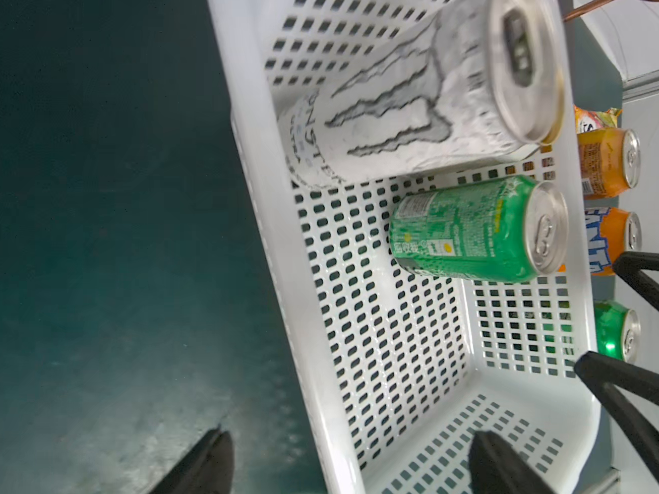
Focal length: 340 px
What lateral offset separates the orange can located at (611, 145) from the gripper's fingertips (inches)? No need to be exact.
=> Right 9 inches
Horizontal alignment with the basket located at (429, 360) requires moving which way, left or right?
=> Right
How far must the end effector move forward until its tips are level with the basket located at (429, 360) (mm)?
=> About 177 millimetres
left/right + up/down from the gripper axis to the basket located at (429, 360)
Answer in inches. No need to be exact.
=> Right 3 inches; down 5 inches
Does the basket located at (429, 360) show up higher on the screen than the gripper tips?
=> Yes
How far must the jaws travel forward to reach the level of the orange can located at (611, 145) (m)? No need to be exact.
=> About 0.26 metres
